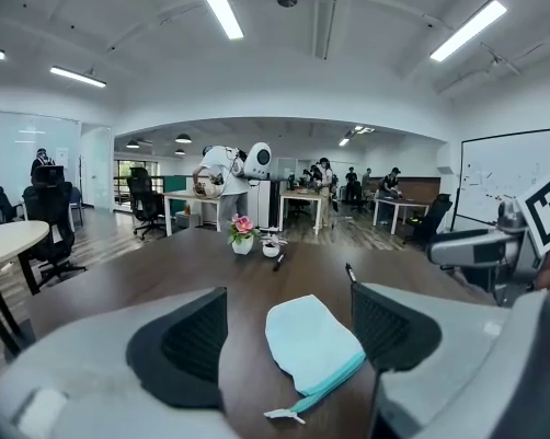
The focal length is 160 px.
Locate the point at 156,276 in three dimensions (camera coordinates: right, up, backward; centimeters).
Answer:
(-35.6, -17.4, -43.6)

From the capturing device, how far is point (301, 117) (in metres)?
2.436

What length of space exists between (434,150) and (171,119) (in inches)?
222.21

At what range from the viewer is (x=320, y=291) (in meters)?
0.425

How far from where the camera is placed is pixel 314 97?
90.52 inches

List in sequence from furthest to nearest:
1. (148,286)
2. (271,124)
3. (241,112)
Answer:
(271,124)
(241,112)
(148,286)

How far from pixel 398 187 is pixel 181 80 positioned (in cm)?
587.6

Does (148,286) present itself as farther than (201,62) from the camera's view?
No

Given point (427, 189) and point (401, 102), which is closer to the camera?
point (401, 102)

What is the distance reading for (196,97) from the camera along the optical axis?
103.61 inches

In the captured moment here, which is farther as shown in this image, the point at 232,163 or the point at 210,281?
the point at 232,163

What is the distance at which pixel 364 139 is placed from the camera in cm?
456.2

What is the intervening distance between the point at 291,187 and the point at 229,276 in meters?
3.723

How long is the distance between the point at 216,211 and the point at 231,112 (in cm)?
186.7

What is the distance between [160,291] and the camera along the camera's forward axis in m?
0.377

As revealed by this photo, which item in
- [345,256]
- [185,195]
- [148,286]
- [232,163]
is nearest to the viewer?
[148,286]

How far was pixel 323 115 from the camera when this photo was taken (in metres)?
2.353

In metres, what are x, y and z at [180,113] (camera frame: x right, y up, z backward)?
(-1.986, 2.122, -2.773)

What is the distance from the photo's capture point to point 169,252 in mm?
591

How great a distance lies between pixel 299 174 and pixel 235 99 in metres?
3.298

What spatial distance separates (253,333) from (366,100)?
130.13 inches

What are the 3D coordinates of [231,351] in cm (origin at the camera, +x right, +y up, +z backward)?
(-7.9, -23.4, -25.0)

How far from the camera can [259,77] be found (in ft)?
7.688
